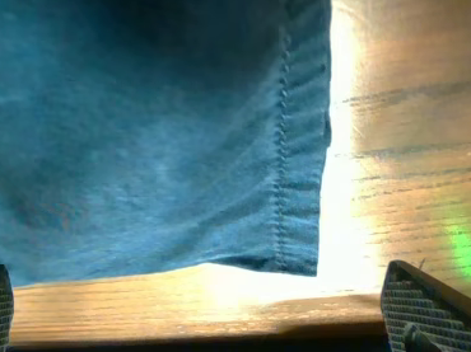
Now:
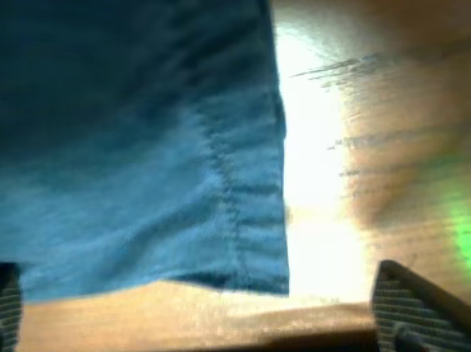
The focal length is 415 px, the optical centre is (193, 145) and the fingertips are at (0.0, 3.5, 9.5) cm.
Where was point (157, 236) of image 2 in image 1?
[215, 224]
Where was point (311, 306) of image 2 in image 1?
[327, 296]
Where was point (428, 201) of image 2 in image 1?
[432, 203]
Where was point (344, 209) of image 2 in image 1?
[365, 207]
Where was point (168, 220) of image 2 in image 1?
[227, 211]
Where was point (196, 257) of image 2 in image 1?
[243, 242]
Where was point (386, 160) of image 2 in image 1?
[401, 168]
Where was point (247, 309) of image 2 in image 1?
[273, 297]
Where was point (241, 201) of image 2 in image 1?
[287, 195]
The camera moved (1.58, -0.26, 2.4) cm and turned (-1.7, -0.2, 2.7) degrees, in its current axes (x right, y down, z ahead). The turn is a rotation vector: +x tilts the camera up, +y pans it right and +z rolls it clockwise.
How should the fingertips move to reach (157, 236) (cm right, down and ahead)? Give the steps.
In image 1: (215, 224)
Lens distortion: small
With the camera's turn undone = (215, 224) rotated by (1.7, 0.2, -2.7) degrees = (220, 210)
Disparity in x = 220 − 157 = 63 px
Pixels from centre = 220 − 193 = 27 px
Depth = (focal length × move right − pixels from centre × move ahead) ÷ disparity = (415 × 1.58 − 27 × 2.4) ÷ 63 = (655.7 − 64.8) ÷ 63 = 590.9 ÷ 63 = 9.4 cm
Right of the camera = (x − centre x) × depth ÷ focal length = (157 − 193) × 9.4 ÷ 415 = -0.8 cm
Down from the camera = (y − centre y) × depth ÷ focal length = (236 − 145) × 9.4 ÷ 415 = 2.1 cm
From the fingertips = (right, down, depth) − fingertips = (-0.8, 2.1, 9.4) − (0.0, 3.5, 9.5) = (-0.8, -1.4, -0.1) cm
Would the fingertips close on that exact spot? maybe
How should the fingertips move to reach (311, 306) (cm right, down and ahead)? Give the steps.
In image 1: (327, 296)
Lens distortion: small
With the camera's turn undone = (327, 296) rotated by (1.7, 0.2, -2.7) degrees = (334, 276)
Disparity in y = 276 − 306 = -30 px
Pixels from centre = 276 − 145 = 131 px
Depth = (focal length × move down − pixels from centre × move ahead) ÷ disparity = (415 × (-0.26) − 131 × 2.4) ÷ (-30) = (-107.9 − 314.4) ÷ (-30) = -422.3 ÷ (-30) = 14.1 cm
Right of the camera = (x − centre x) × depth ÷ focal length = (311 − 193) × 14.1 ÷ 415 = 4.0 cm
Down from the camera = (y − centre y) × depth ÷ focal length = (306 − 145) × 14.1 ÷ 415 = 5.5 cm
From the fingertips = (right, down, depth) − fingertips = (4.0, 5.5, 14.1) − (0.0, 3.5, 9.5) = (4.0, 2.0, 4.6) cm
Would the fingertips close on that exact spot? no
